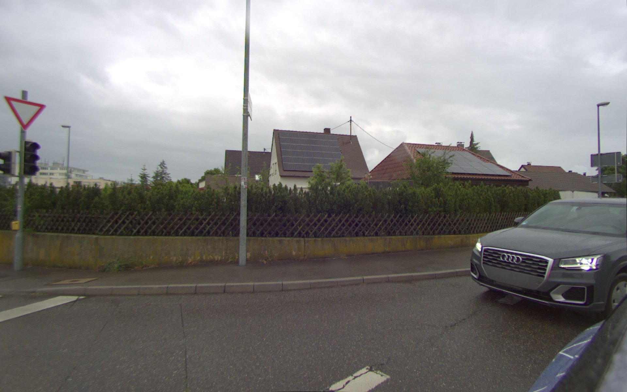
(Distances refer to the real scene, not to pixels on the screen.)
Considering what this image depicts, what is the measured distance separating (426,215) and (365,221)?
1929mm

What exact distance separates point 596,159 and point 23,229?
102 feet

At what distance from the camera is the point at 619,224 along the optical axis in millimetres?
4965

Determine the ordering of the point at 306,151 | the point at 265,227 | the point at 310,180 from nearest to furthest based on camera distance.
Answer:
the point at 265,227 → the point at 310,180 → the point at 306,151

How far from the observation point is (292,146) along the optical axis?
32517 mm

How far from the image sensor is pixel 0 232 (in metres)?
8.91

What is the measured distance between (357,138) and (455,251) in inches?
1107

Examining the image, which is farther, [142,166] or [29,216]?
[142,166]

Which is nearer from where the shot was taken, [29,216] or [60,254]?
[60,254]

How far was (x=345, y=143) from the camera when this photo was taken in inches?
1367

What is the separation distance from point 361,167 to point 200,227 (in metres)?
26.5

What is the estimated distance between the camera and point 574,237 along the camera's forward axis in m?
4.19

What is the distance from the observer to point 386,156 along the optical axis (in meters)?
23.4

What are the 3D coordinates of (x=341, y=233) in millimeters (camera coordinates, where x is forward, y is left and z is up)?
(8122, -806, -1002)

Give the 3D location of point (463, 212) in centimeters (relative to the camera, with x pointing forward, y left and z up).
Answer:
(970, -462, -58)

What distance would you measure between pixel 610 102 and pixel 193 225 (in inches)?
1120

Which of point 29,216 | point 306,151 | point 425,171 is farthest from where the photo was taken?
point 306,151

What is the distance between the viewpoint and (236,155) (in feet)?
173

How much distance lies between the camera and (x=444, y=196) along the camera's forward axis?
31.1 feet

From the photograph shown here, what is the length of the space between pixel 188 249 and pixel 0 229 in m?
5.76

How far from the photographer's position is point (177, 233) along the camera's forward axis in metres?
8.25

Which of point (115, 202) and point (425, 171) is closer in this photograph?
point (115, 202)

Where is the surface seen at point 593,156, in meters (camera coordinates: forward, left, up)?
(22.82, -20.04, 2.40)
